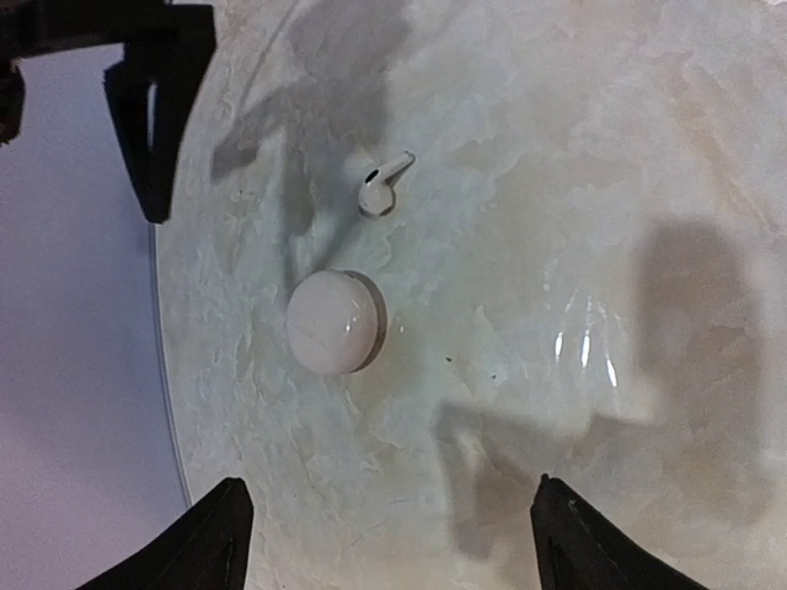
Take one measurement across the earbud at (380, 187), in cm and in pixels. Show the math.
Real span: about 2.9 cm
Opposite edges: (368, 214), (394, 159)
Apparent span = sqrt((394 - 368)^2 + (214 - 159)^2) = 61 px
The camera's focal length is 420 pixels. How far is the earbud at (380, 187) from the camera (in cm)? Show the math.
Depth = focal length * real span / apparent span = 420 * 2.9 / 61 = 20.0 cm
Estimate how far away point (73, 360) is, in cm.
27.5
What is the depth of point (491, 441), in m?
0.160
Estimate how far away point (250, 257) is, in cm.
25.1
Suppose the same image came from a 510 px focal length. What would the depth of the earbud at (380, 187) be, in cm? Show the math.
Depth = focal length * real span / apparent span = 510 * 2.9 / 61 = 24.2 cm
